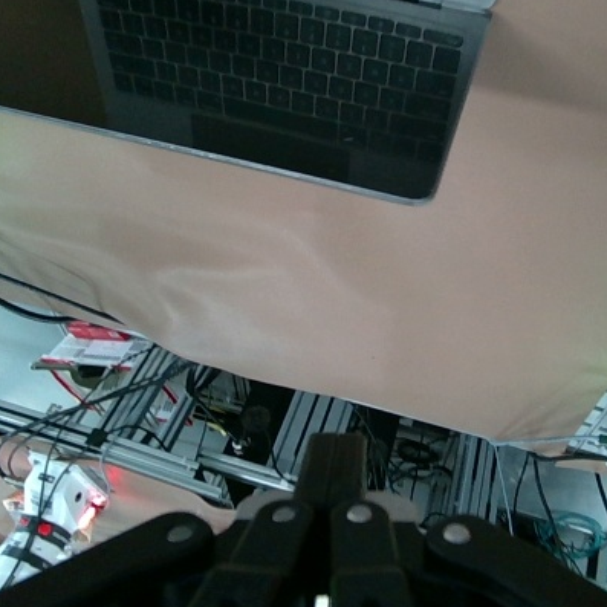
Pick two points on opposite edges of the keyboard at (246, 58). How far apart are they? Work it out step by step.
Real size ≈ 19.1 cm
Opposite edges: (104, 31), (451, 98)
Apparent size = √((451 − 104)² + (98 − 31)²) = 353 px
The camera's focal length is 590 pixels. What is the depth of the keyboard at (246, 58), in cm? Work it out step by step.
Depth = focal length × real size ÷ apparent size = 590 × 19.1 ÷ 353 = 31.9 cm
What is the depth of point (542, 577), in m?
0.096
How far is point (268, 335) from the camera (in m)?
0.730
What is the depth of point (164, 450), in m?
1.388
